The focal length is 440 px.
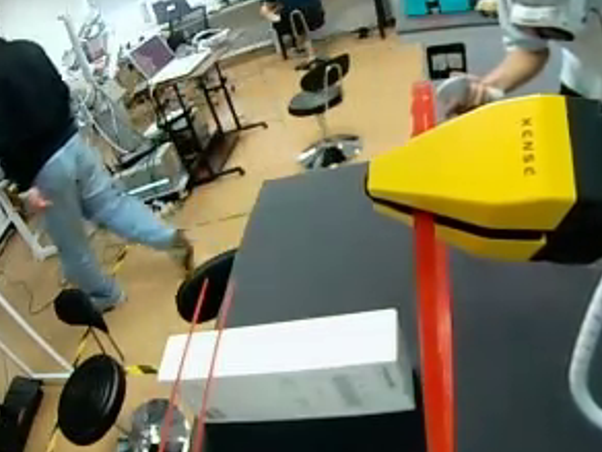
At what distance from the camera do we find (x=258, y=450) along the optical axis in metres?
0.47

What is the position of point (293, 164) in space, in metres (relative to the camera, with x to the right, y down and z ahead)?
(-0.055, -0.372, 2.655)

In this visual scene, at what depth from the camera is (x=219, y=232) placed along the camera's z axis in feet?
7.77

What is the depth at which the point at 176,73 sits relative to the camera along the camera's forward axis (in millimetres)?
2262

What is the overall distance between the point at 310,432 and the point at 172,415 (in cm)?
122.6

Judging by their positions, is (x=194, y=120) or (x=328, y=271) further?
(x=194, y=120)

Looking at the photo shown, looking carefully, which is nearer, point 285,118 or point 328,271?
point 328,271

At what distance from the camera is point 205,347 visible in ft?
1.56

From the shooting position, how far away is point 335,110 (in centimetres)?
302.8

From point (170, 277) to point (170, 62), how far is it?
4.042 feet

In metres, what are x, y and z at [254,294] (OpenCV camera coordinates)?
(-0.074, 0.102, 0.678)

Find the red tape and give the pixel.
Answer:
(436, 320)

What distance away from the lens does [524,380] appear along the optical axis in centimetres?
41.6

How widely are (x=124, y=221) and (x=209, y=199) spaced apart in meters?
0.70

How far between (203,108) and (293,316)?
332.9 centimetres

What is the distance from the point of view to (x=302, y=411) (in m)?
0.47

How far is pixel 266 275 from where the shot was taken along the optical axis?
2.293ft

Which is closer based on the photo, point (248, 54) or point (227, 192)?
point (227, 192)
